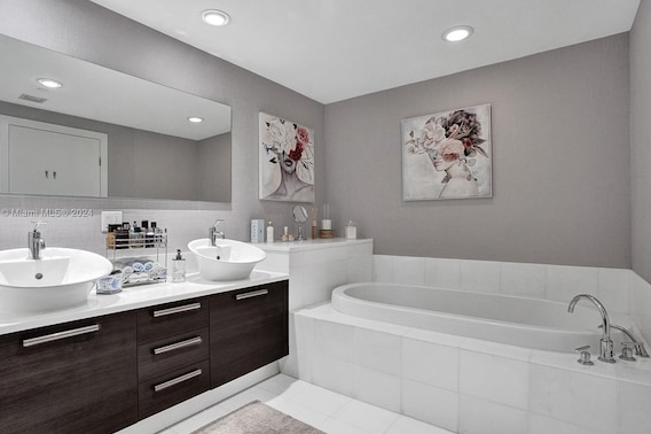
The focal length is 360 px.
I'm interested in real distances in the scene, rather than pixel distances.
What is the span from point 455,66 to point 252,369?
2.76 metres

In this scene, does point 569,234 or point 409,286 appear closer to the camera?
point 569,234

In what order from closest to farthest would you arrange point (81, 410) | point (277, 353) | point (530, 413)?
point (81, 410)
point (530, 413)
point (277, 353)

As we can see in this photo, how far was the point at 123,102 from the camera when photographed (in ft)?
7.08

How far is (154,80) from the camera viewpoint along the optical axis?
2.32 meters

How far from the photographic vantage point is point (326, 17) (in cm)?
223

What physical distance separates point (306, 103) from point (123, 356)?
282 cm

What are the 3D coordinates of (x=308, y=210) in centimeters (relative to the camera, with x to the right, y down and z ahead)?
(-17, -7, 371)

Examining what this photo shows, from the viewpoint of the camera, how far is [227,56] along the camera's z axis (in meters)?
2.72

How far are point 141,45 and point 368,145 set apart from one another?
2.14 m

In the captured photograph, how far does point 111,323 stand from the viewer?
1.61m

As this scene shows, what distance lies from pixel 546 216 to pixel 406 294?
1242 millimetres

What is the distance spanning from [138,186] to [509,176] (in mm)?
2727

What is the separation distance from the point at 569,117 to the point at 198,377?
302 centimetres

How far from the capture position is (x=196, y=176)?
8.40 feet

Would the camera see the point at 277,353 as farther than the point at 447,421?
Yes

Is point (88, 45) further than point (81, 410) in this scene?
Yes

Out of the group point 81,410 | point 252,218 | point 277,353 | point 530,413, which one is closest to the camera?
point 81,410

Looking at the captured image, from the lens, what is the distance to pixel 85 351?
1.53 meters

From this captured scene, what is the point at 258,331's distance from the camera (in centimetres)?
234

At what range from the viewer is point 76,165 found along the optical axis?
1.96 meters

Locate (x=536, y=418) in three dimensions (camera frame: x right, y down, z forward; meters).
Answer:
(1.01, 0.96, 1.77)

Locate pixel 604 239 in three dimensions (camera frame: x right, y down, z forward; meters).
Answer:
(1.94, 0.15, 2.58)
